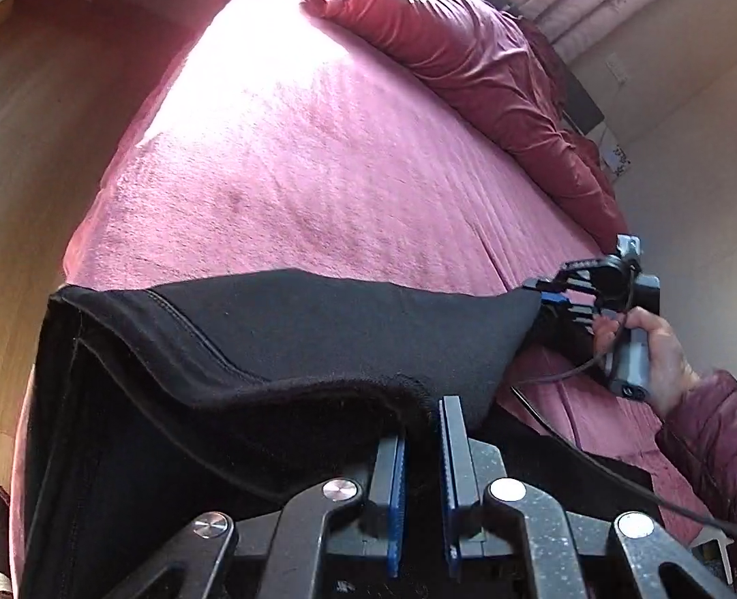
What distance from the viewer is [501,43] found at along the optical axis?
1.063 m

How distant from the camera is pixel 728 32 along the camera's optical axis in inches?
58.96

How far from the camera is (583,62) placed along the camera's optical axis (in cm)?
179.3

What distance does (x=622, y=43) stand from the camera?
1.692 metres

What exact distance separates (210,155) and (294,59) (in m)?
0.327

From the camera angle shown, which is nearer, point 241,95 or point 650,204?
point 241,95

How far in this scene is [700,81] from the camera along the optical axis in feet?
6.027

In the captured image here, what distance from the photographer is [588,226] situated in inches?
56.27

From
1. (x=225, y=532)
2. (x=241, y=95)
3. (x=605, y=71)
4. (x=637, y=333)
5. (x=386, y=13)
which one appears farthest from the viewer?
(x=605, y=71)

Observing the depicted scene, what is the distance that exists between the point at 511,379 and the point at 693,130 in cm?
268.2

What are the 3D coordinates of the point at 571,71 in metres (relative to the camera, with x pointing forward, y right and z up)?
(1.839, 1.059, 1.245)

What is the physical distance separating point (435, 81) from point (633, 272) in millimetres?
821

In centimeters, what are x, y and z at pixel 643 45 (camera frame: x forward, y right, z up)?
(168.6, 150.9, 146.5)

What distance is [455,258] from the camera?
535 millimetres

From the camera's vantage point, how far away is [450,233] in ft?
1.873

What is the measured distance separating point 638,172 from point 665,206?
1.110ft

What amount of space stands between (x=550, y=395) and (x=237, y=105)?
52.4cm

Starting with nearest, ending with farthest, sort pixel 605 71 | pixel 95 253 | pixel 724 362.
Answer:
1. pixel 95 253
2. pixel 724 362
3. pixel 605 71

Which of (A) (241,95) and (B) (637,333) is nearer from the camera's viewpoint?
(B) (637,333)

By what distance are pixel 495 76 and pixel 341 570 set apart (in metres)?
1.246

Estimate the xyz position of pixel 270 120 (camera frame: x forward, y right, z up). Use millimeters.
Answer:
(444, -117, 203)

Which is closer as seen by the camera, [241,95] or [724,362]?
[241,95]

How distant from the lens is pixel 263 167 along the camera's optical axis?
39.3cm
